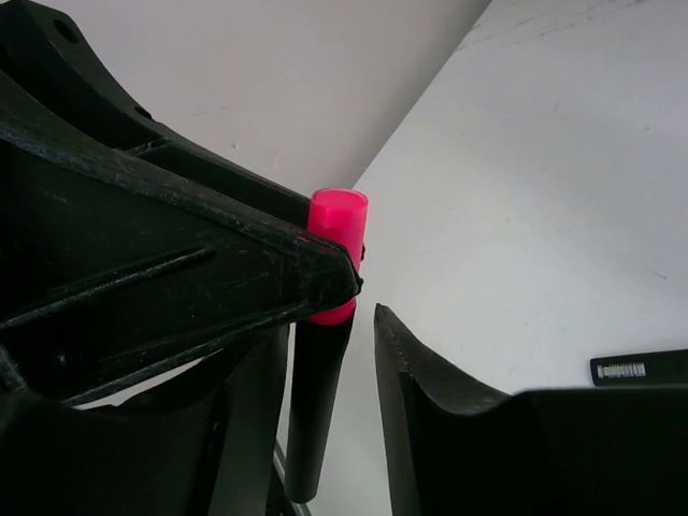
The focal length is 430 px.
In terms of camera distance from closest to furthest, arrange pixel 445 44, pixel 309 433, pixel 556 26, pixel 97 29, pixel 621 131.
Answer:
1. pixel 309 433
2. pixel 621 131
3. pixel 97 29
4. pixel 556 26
5. pixel 445 44

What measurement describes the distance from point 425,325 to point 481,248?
0.342 feet

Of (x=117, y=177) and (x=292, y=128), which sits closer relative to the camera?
(x=117, y=177)

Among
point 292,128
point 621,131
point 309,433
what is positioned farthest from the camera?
point 292,128

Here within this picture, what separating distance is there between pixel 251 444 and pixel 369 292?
46.5 centimetres

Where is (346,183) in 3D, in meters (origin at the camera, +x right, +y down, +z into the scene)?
(0.001, -0.125, 0.684)

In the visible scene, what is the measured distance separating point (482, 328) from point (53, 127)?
40.6 cm

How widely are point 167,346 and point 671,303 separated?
1.248ft

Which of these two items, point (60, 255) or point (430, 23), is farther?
point (430, 23)

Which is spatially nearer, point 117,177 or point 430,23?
point 117,177

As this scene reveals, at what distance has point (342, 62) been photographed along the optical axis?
581 millimetres

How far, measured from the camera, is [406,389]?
0.253 feet

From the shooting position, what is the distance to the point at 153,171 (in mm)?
100

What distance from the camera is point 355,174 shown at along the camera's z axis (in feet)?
2.243

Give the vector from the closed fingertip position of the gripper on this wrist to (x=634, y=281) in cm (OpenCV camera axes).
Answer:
(25.0, -0.2, 20.8)

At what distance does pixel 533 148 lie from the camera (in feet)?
1.524

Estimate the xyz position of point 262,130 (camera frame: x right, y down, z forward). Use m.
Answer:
(-0.114, -0.178, 0.579)

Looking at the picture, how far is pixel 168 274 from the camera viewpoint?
103 mm

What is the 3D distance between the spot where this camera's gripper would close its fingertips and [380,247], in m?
0.418

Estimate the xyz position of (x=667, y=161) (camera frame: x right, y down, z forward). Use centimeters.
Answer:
(28.5, -8.8, 37.2)

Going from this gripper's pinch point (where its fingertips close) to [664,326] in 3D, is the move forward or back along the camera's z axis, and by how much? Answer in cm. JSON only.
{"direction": "forward", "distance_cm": 18.3}

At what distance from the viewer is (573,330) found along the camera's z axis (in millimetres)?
374

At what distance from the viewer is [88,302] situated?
0.329 feet

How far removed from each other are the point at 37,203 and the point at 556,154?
0.466 m

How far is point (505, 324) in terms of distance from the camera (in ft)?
1.367

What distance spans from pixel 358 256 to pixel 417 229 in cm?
42.8

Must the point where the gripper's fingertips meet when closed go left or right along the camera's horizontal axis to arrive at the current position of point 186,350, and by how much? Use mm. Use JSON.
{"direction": "left", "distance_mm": 34}
